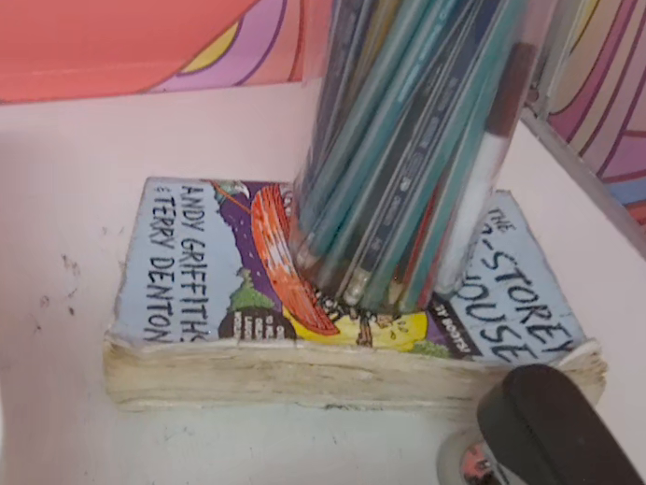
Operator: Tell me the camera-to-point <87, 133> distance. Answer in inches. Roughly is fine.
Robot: 15 in from the camera.
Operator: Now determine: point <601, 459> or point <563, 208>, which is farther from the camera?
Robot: Looks like point <563, 208>.
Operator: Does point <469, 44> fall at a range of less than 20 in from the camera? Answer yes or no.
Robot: Yes
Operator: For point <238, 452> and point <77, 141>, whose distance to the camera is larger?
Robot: It's point <77, 141>.
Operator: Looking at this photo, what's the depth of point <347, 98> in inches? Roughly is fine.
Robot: About 9 in.
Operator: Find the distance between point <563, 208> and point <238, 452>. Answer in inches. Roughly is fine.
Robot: I'd say 9 in.
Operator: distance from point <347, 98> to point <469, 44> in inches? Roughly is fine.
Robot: The distance is about 2 in.
